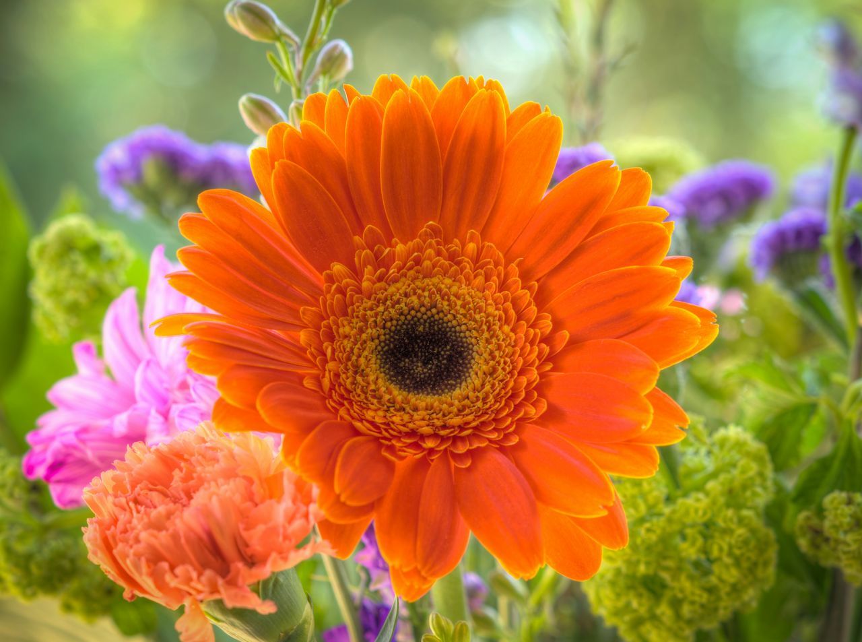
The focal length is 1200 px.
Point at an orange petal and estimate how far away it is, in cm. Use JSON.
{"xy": [409, 166], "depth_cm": 23.3}
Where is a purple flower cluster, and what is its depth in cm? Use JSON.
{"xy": [168, 170], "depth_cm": 33.3}
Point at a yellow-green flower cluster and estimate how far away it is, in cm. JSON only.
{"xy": [76, 275], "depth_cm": 30.1}
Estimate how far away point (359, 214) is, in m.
0.237
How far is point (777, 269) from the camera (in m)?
0.331
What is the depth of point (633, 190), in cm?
23.0
